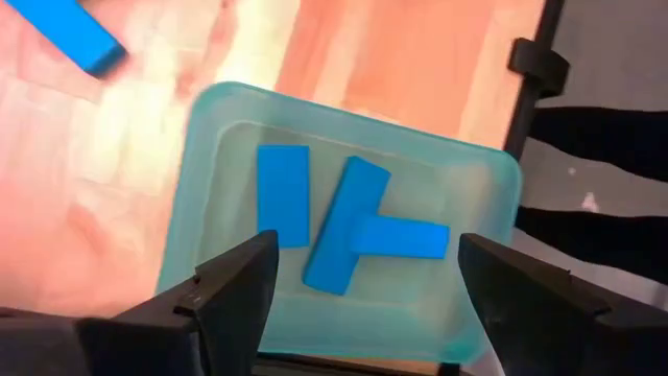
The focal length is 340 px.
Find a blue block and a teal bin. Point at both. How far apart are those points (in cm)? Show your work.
Blue block: pixel (358, 196), depth ~ 22.8 cm
Teal bin: pixel (402, 318), depth ~ 25.5 cm
Offset in the image plane ~ 9.9 cm
Depth offset = 25.5 - 22.8 = 2.7 cm
Total distance = sqrt(offset in the image plane**2 + depth offset**2) = sqrt(9.9**2 + 2.7**2) = 10.3 cm
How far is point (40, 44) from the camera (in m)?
0.19
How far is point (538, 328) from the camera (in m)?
0.07
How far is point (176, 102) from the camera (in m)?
0.21
